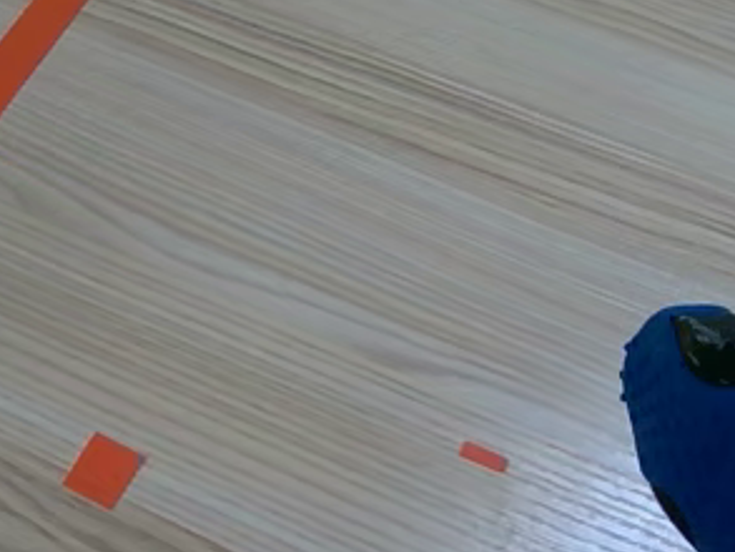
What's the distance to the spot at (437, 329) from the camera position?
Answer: Approximately 33.5 cm.
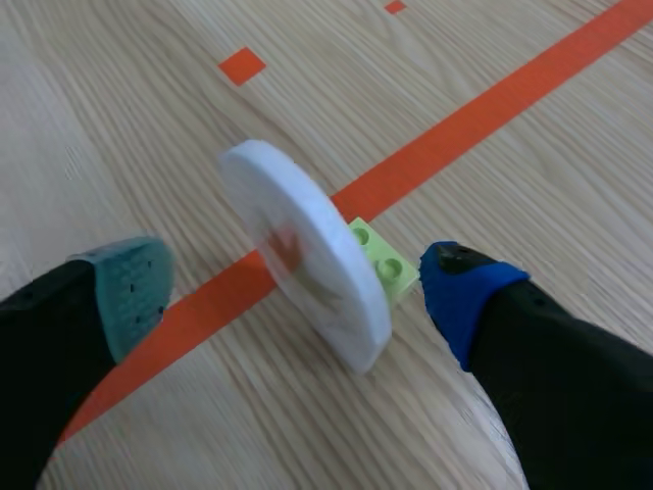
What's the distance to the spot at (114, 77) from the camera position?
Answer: Approximately 20.9 cm.
